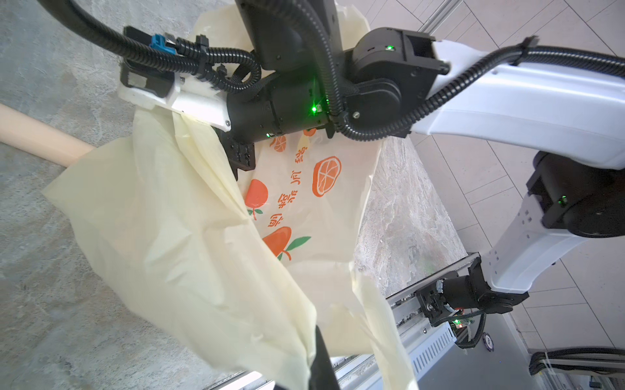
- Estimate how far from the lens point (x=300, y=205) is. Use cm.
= 25.1
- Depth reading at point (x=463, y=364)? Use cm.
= 46.4
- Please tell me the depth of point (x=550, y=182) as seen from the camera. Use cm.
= 25.5
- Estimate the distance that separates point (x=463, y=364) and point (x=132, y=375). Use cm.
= 59.1
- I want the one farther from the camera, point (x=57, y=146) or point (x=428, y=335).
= point (x=428, y=335)
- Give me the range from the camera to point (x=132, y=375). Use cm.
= 20.9
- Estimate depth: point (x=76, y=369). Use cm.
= 19.1
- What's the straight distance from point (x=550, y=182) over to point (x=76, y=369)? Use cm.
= 51.9
